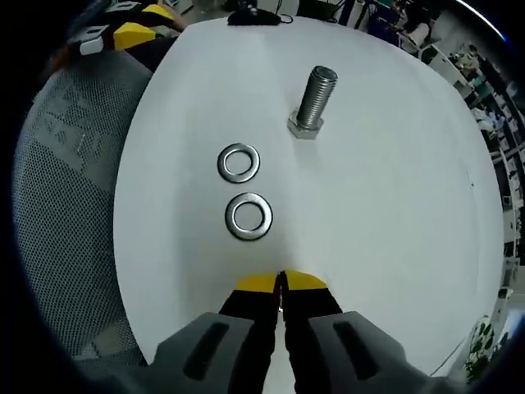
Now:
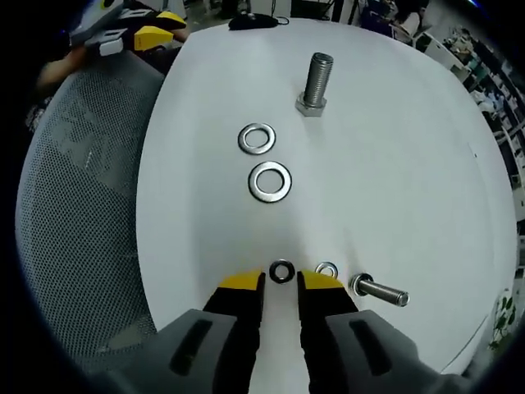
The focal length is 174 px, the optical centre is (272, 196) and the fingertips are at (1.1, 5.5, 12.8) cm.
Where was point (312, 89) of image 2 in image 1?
[307, 109]
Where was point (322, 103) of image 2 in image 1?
[318, 124]
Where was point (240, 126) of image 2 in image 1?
[222, 146]
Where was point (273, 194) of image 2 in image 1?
[251, 232]
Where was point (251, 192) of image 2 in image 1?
[228, 227]
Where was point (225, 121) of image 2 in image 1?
[209, 136]
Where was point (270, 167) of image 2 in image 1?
[250, 199]
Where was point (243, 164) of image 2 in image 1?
[221, 191]
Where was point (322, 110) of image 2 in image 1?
[317, 132]
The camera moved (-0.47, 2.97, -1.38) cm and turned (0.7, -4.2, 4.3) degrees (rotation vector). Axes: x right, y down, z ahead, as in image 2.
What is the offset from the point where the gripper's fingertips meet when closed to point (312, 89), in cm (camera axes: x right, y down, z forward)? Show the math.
In image 1: (307, 109)
Lens distortion: too large to triangulate
Depth by eye ≈ 13.7 cm
Right of the camera ≈ 3.6 cm
Down from the camera ≈ -9.9 cm
From the fingertips = (right, down, depth) − fingertips = (3.6, -9.9, 13.7) − (1.1, 5.5, 12.8) = (2.5, -15.4, 0.9) cm
Between the fingers? no
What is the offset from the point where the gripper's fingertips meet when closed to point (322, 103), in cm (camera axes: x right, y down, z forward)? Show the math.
In image 1: (318, 124)
Lens distortion: too large to triangulate
Depth by eye ≈ 15.4 cm
Right of the camera ≈ 5.1 cm
Down from the camera ≈ -9.5 cm
From the fingertips = (right, down, depth) − fingertips = (5.1, -9.5, 15.4) − (1.1, 5.5, 12.8) = (4.0, -15.0, 2.6) cm
Between the fingers? no
